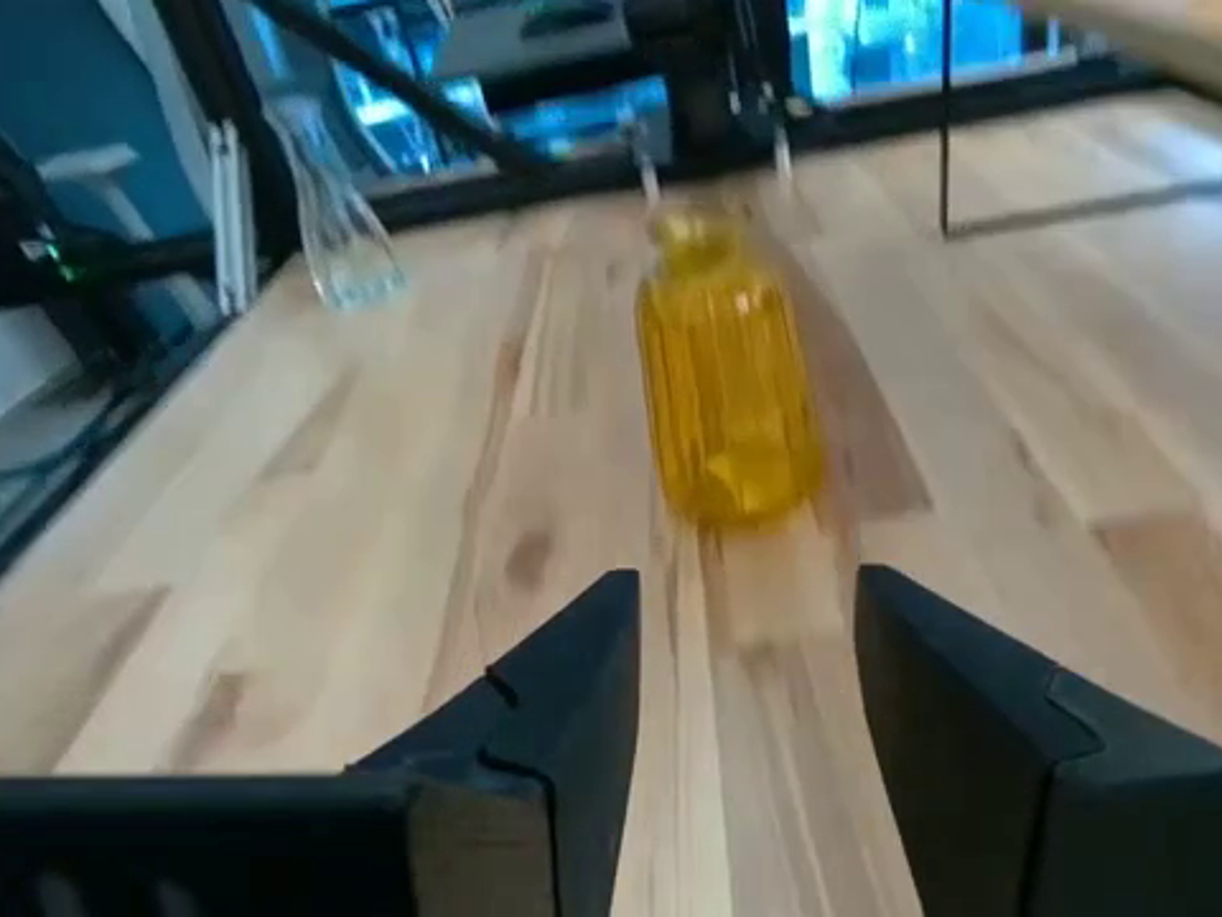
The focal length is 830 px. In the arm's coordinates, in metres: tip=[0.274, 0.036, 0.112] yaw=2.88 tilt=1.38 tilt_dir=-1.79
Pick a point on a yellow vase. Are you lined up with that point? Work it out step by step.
Yellow vase: at (726, 383)
Going straight down, the gripper lands: below the picture
Error right in the picture ≈ -0.002 m
Error up in the picture ≈ 0.170 m
Picture right, in the arm's axes = (cos(yaw), sin(yaw)) = (cos(2.88), sin(2.88)) = (-0.966, 0.259)
Picture up, in the arm's axes = (-sin(yaw), cos(yaw)) = (-0.259, -0.966)
Move = error right * picture right + error up * picture up = -0.002 * (-0.966, 0.259) + 0.170 * (-0.259, -0.966) = (-0.042, -0.165) m
New position = tip + move = (0.274, 0.036) + (-0.042, -0.165) = (0.232, -0.129) m
Length of the move = sqrt((-0.042)^2 + (-0.165)^2) = 0.170 m
Lined up (within 0.02 m)? 0.170 >= 0.02, so no
